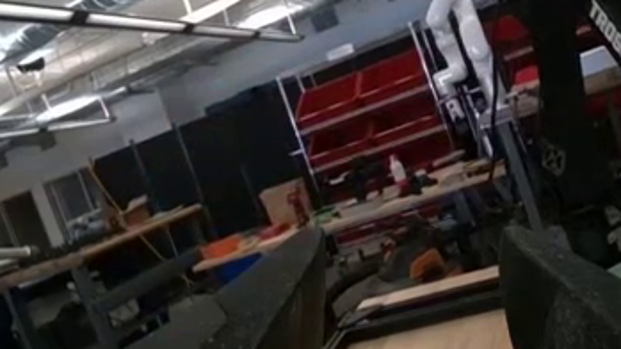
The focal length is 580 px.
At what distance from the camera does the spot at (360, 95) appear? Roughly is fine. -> Roughly 375 centimetres from the viewpoint.
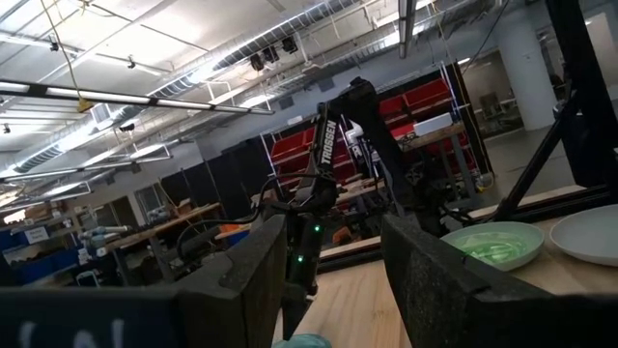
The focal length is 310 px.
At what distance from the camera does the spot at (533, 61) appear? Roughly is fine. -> Roughly 428 centimetres from the viewpoint.
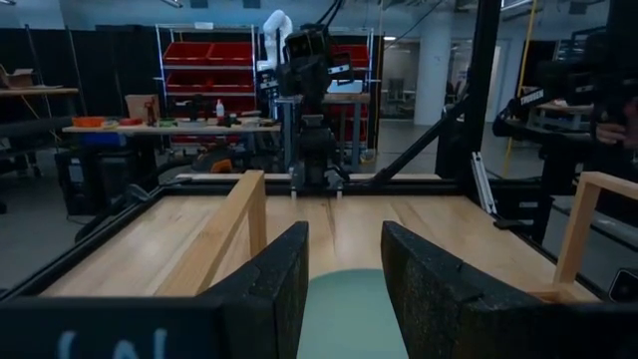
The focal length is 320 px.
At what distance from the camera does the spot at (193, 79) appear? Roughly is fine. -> Roughly 395 centimetres from the viewpoint.
